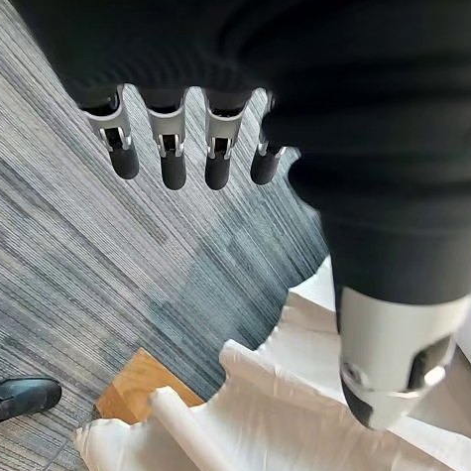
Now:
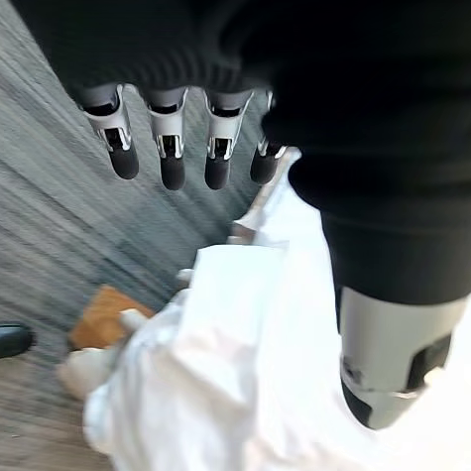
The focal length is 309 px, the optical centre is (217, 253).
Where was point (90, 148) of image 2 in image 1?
[147, 210]
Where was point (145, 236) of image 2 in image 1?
[188, 299]
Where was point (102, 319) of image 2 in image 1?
[134, 390]
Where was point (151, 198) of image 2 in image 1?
[199, 261]
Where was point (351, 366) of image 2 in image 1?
on the gripper
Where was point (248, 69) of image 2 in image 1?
on the gripper
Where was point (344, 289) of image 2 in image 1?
on the gripper
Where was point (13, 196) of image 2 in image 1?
[68, 252]
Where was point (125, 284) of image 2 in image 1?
[162, 349]
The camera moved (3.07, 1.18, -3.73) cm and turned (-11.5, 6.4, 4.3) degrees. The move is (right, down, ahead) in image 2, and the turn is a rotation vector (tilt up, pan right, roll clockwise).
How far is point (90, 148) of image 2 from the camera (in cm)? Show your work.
In image 1: (147, 210)
Lens distortion: small
Without the rotation = (147, 210) rotated by (11.5, -6.4, -4.3) degrees = (99, 149)
Parallax in x = 99 - 90 = 9 px, too small to triangulate
Depth: about 62.8 cm
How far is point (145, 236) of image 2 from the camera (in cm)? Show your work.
In image 1: (188, 299)
Lens distortion: small
Without the rotation = (188, 299) rotated by (11.5, -6.4, -4.3) degrees = (154, 240)
Parallax in x = 154 - 145 = 9 px, too small to triangulate
Depth: about 73.8 cm
